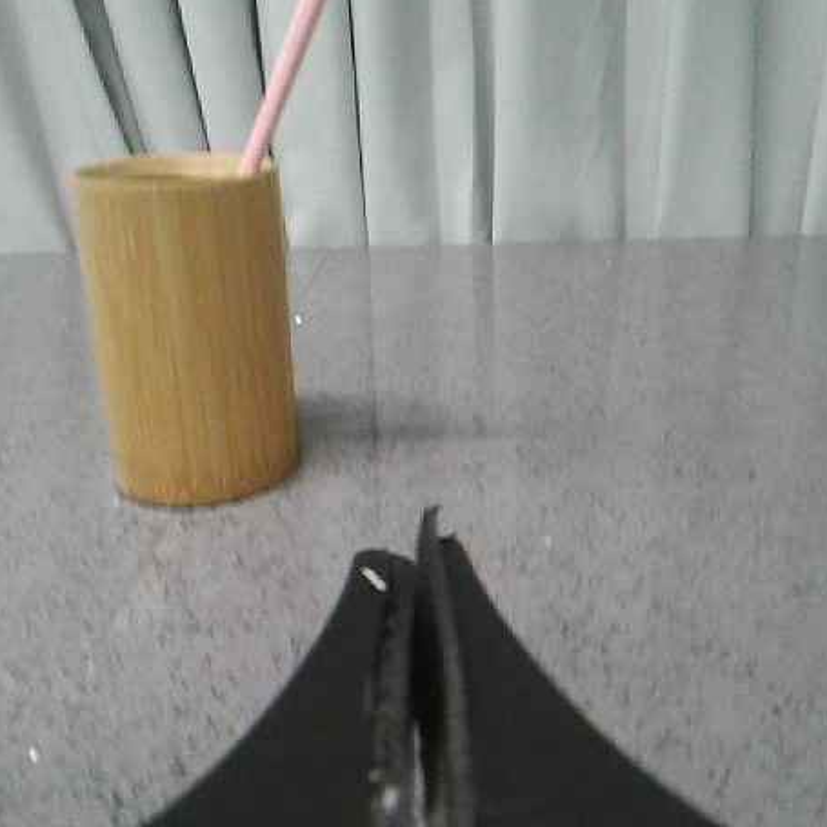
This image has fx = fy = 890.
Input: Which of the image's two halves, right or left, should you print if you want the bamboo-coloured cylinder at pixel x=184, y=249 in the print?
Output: Left.
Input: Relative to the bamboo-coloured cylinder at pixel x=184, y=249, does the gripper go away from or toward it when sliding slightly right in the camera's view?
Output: Away from.
